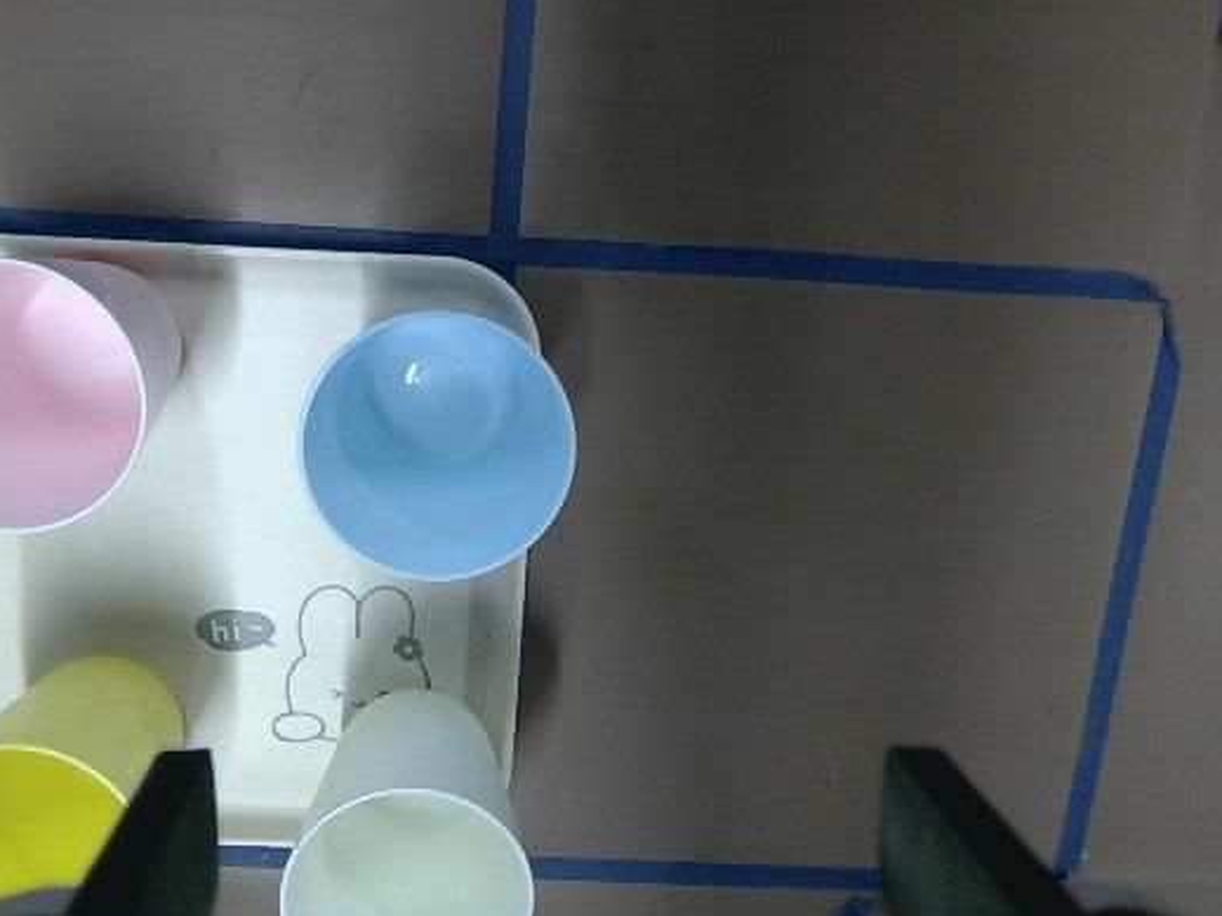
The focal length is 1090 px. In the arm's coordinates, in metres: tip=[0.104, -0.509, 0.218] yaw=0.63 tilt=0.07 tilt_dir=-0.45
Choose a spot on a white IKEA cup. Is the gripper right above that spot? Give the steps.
White IKEA cup: at (408, 851)
Going straight down, the gripper lands at: (494, 438)
Offset right in the picture: about -0.035 m
Offset up in the picture: about -0.154 m
Picture right, in the arm's axes = (cos(yaw), sin(yaw)) = (cos(0.63), sin(0.63)) = (0.808, 0.589)
Picture up, in the arm's axes = (-sin(yaw), cos(yaw)) = (-0.589, 0.808)
Move = offset right * picture right + offset up * picture up = -0.035 * (0.808, 0.589) + (-0.154) * (-0.589, 0.808) = (0.062, -0.145) m
New position = tip + move = (0.104, -0.509) + (0.062, -0.145) = (0.166, -0.654) m
Distance to move = sqrt(0.062^2 + (-0.145)^2) = 0.158 m
Lined up (within 0.02 m)? 0.158 >= 0.02, so no
